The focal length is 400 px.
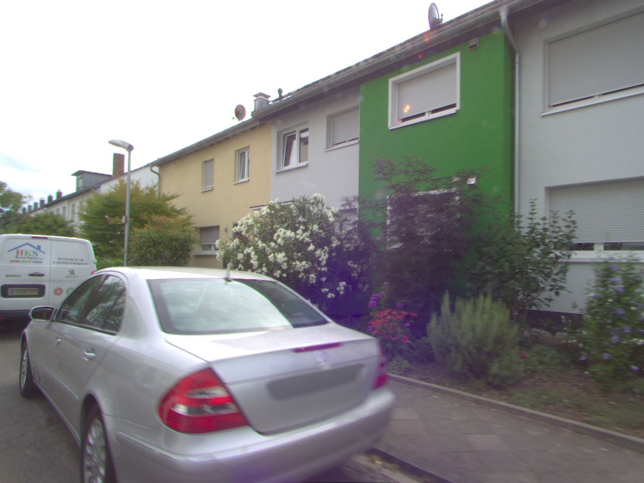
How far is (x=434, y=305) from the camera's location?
6196mm

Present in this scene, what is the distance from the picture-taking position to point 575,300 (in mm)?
6628

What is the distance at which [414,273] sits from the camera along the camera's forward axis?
6.71 m

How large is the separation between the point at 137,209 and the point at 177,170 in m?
4.48

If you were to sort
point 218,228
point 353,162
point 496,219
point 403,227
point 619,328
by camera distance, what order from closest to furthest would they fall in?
point 619,328, point 403,227, point 496,219, point 353,162, point 218,228

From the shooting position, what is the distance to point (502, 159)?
716 cm

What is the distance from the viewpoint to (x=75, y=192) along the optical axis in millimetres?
34614

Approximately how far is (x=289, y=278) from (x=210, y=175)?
36.1 feet

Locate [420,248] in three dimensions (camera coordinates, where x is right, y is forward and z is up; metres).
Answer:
(1.69, 6.72, -0.11)

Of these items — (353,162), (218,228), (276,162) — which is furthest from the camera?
(218,228)

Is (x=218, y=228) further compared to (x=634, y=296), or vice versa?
(x=218, y=228)

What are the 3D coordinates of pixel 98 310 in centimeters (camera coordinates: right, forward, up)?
(-179, 328, -54)

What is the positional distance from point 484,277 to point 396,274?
1.39 meters

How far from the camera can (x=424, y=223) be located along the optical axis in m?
6.17

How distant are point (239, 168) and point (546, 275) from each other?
11992 millimetres

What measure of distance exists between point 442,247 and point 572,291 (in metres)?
2.58

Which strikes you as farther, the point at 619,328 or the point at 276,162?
the point at 276,162

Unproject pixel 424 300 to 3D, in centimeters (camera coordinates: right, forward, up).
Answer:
(165, 627, -91)

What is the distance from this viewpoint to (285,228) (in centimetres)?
770

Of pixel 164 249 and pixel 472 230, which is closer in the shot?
pixel 472 230

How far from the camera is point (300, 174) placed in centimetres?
1231

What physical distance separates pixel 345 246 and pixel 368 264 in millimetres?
827

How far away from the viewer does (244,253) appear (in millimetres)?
7502
